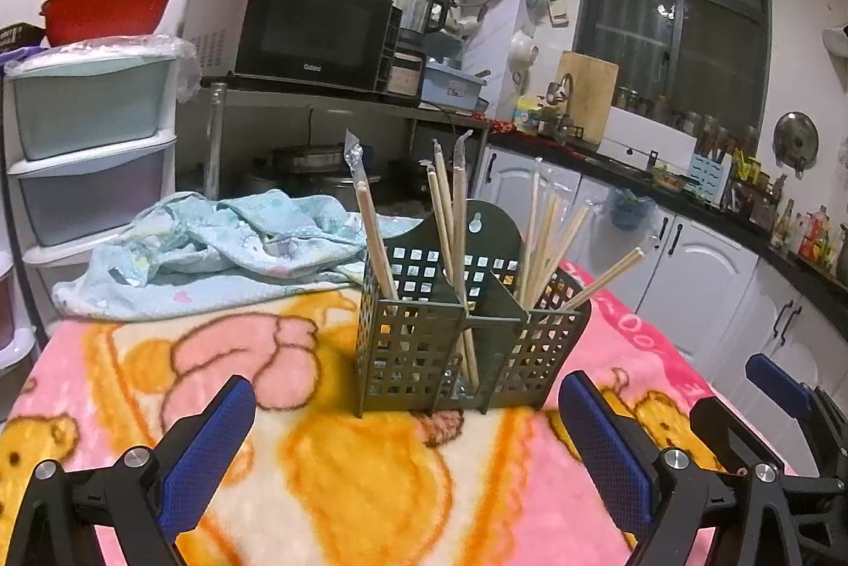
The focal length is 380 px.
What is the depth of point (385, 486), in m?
0.23
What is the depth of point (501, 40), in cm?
151.9
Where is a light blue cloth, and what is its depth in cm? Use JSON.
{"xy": [191, 256], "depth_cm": 36.9}
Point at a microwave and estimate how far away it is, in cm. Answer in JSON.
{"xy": [265, 17], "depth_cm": 54.9}
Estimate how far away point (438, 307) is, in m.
0.24
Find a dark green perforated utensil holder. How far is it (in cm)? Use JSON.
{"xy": [407, 360], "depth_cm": 26.5}
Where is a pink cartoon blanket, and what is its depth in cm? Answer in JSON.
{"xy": [457, 540], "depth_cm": 19.4}
